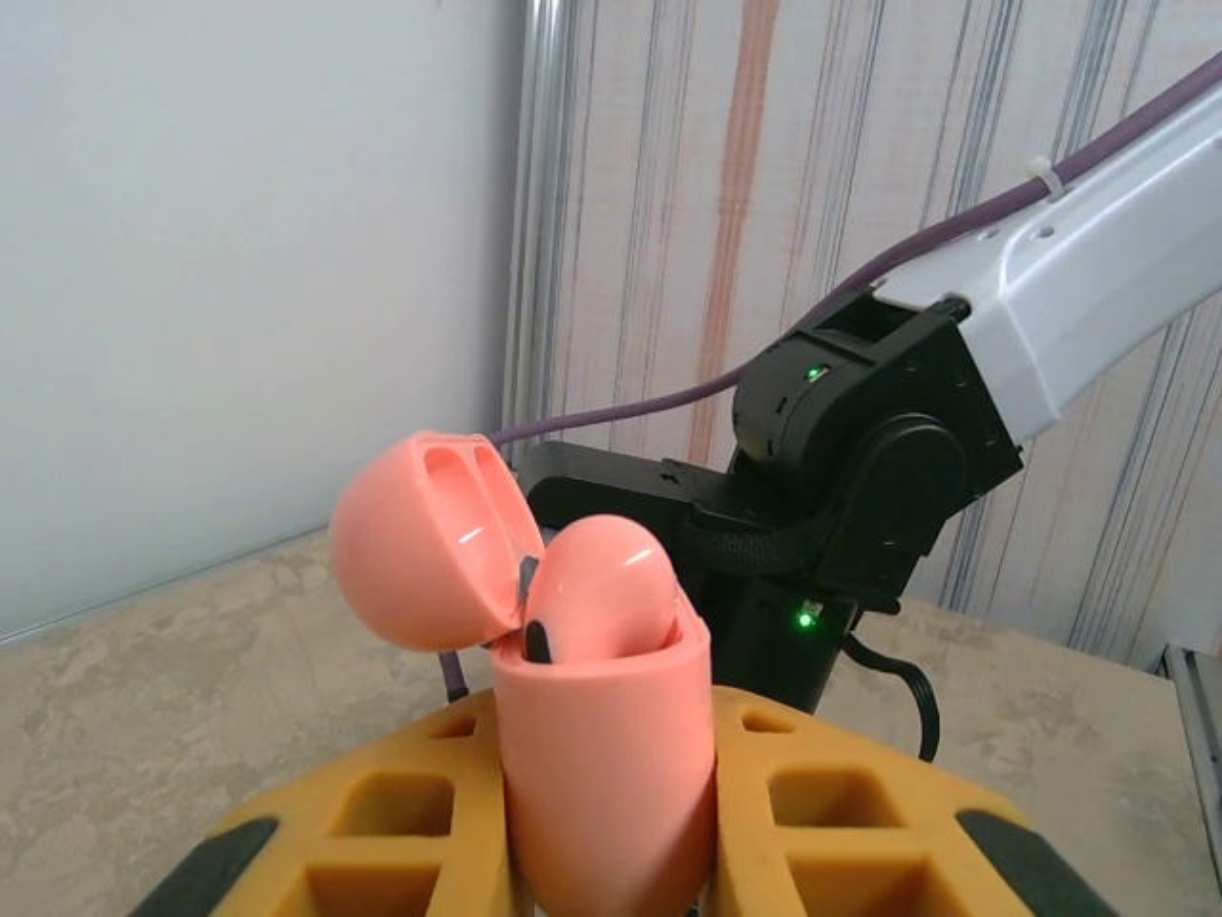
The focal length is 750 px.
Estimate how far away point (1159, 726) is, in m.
0.541
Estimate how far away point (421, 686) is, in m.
0.509
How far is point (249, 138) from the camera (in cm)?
65.3
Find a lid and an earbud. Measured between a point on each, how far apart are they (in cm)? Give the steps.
Lid: at (434, 533), depth ≈ 7.5 cm
Earbud: at (604, 587), depth ≈ 7.4 cm
Difference across the image ≈ 1.8 cm
Depth difference = 7.5 - 7.4 = 0.1 cm
Distance = sqrt(difference across the image^2 + depth difference^2) = sqrt(1.8^2 + 0.1^2) = 1.8 cm
